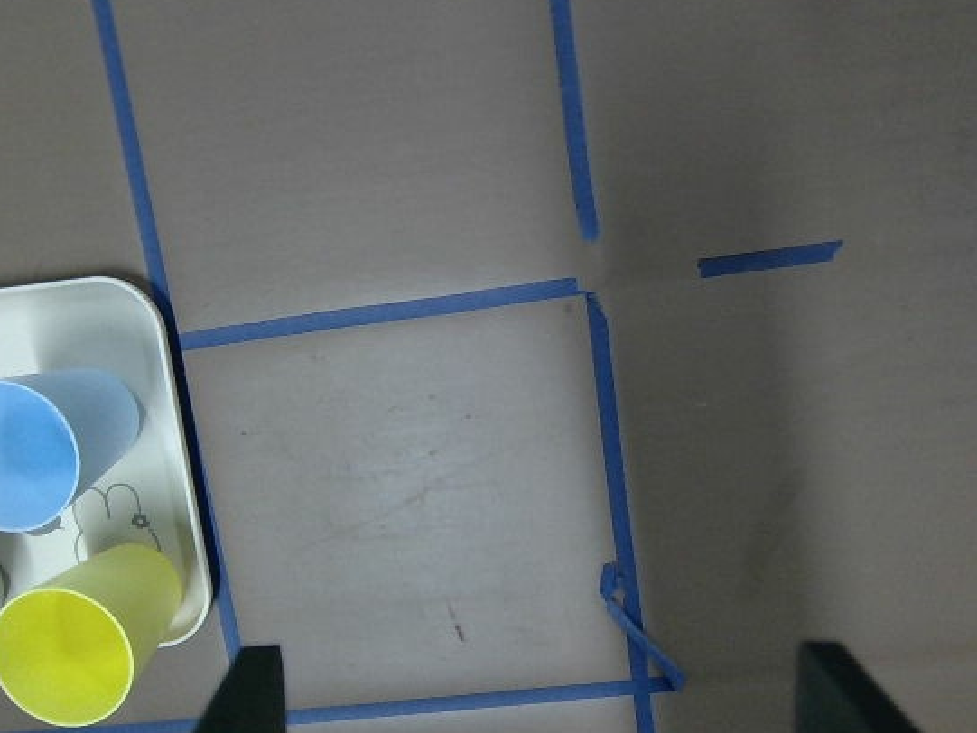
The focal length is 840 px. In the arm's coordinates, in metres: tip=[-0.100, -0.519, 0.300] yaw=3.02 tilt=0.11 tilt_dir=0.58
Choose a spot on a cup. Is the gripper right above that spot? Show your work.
Cup: pixel (24, 443)
Going straight down, the gripper lands at: (550, 356)
Error right in the image ≈ -0.286 m
Error up in the image ≈ -0.041 m
Image right, in the arm's axes = (cos(yaw), sin(yaw)) = (cos(3.02), sin(3.02)) = (-0.993, 0.121)
Image up, in the arm's axes = (-sin(yaw), cos(yaw)) = (-0.121, -0.993)
Move = error right · image right + error up · image up = -0.286 · (-0.993, 0.121) + (-0.041) · (-0.121, -0.993) = (0.289, 0.006) m
Goal = tip + move = (-0.100, -0.519) + (0.289, 0.006) = (0.189, -0.513) m
Distance to move = √(0.289² + 0.006²) = 0.289 m
Lined up (within 0.02 m)? 0.289 ≥ 0.02, so no
